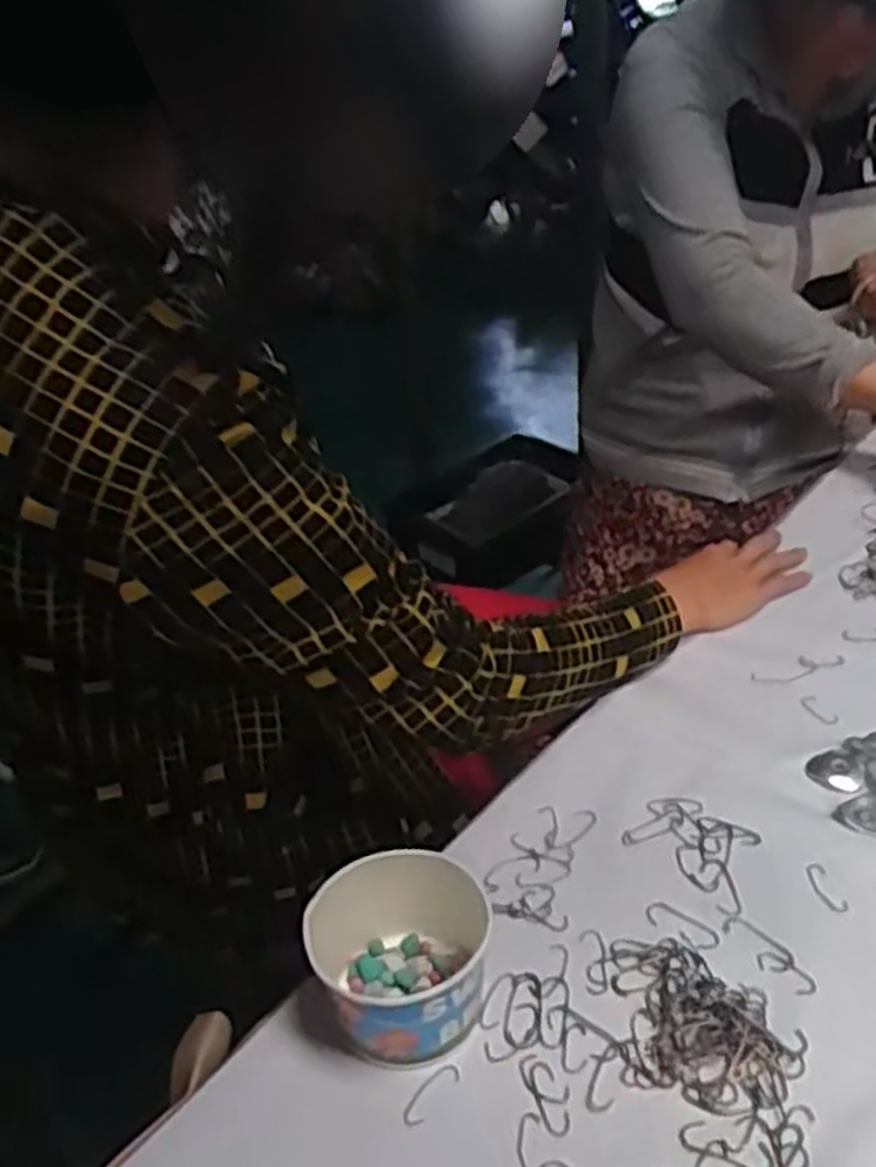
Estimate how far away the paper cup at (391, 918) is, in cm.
52.5
